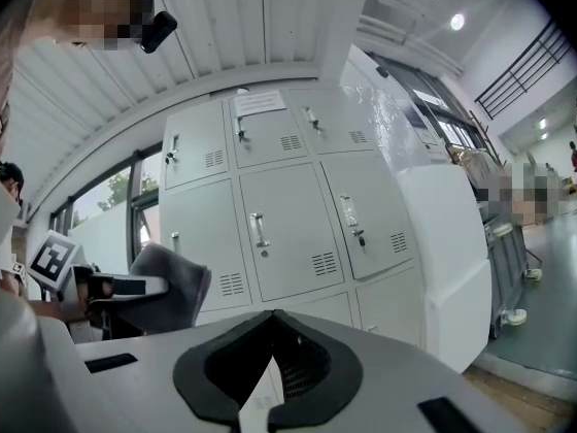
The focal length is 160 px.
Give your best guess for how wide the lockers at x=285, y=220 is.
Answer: roughly 25.5 centimeters
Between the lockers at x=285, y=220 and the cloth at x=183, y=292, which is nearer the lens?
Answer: the cloth
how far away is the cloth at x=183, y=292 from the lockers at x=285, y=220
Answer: roughly 35.7 centimeters
